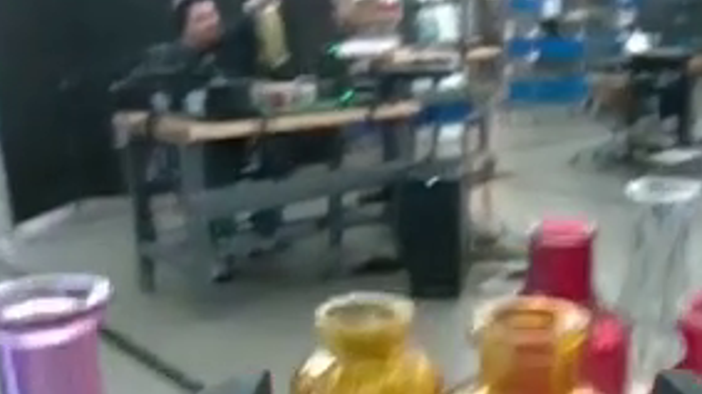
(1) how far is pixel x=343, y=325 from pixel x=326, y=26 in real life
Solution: 4601 mm
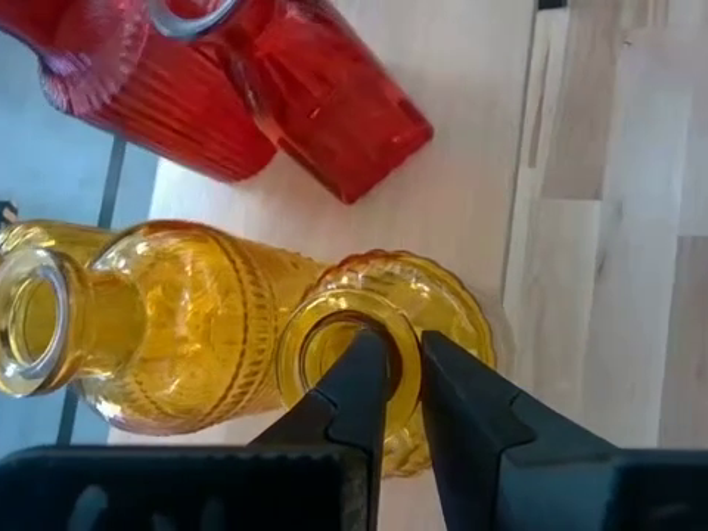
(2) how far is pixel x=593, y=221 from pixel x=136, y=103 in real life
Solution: 274 mm
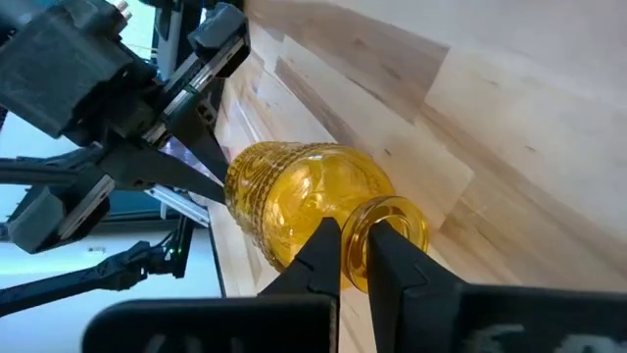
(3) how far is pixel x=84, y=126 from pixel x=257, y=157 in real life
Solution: 96 mm
